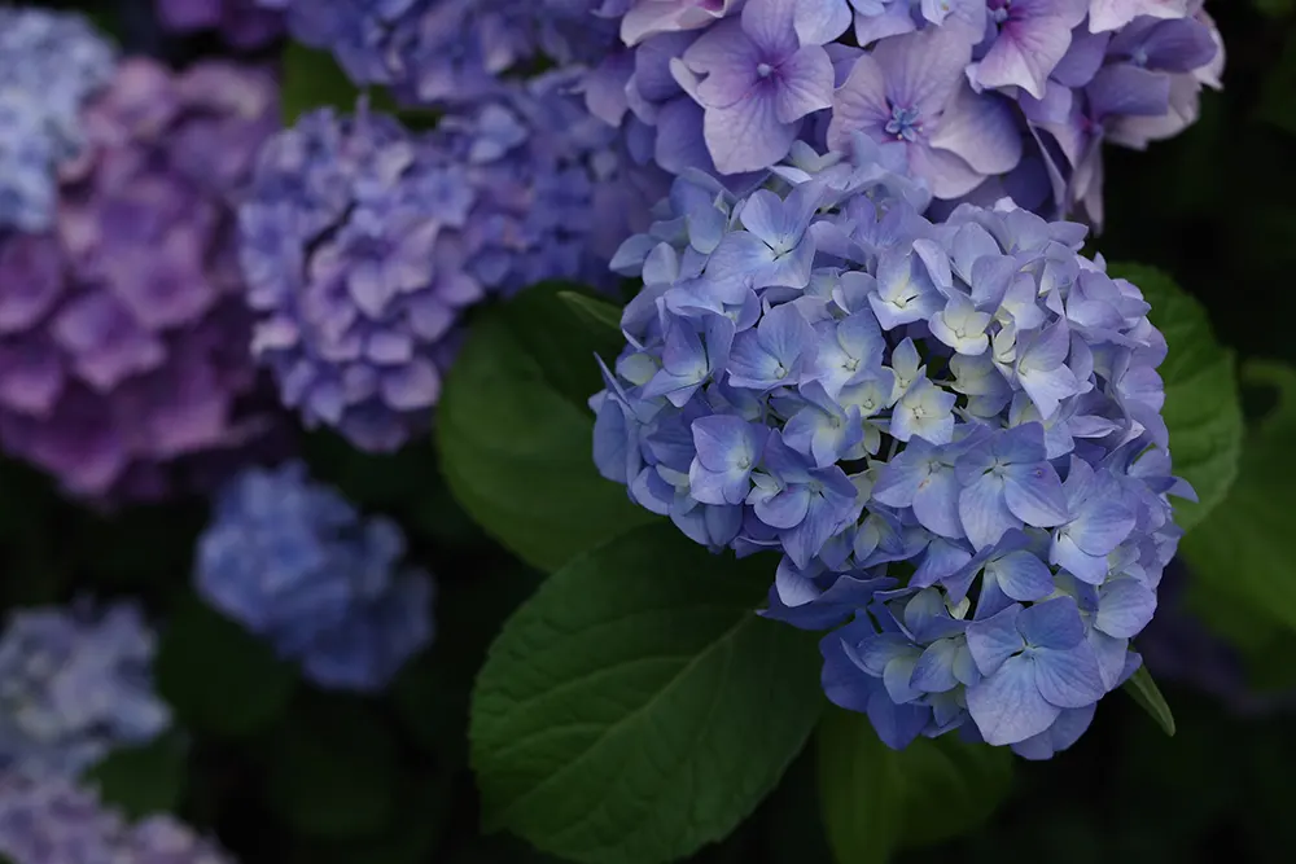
**Question:** How much distance separates the camera from the large green leaf near (530, 432)?
(A) 44.8 inches (B) 22.7 inches (C) 174.5 inches (D) 88.4 inches
**Answer:** (B) 22.7 inches

